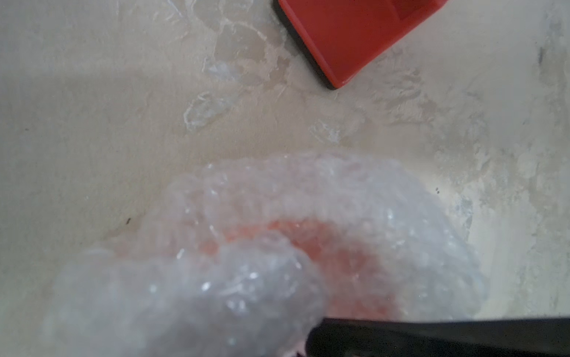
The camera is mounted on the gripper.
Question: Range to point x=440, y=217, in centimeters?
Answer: 21.7 centimeters

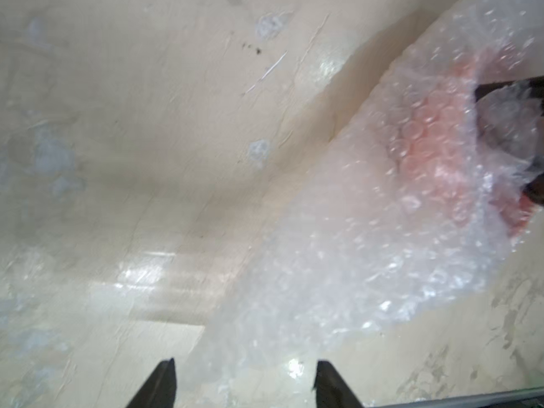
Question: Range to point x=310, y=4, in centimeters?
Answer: 16.4 centimeters

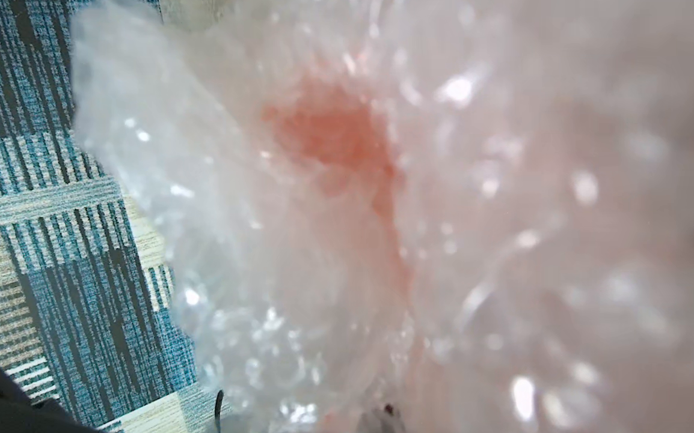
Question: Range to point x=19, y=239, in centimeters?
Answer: 59.7 centimeters

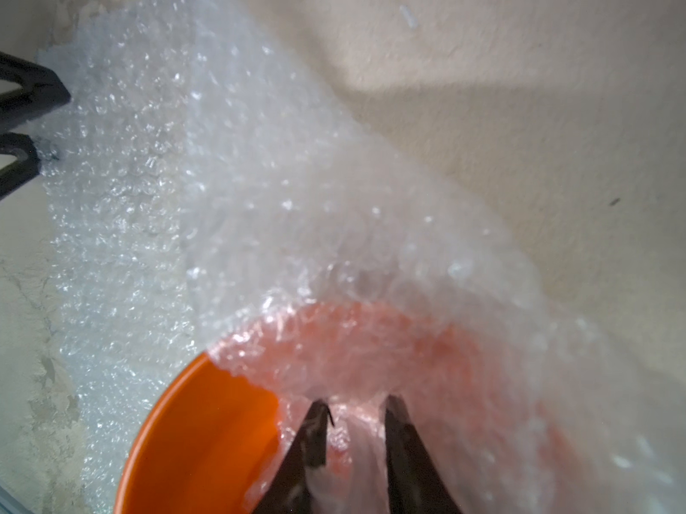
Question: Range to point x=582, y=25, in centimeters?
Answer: 8.3 centimeters

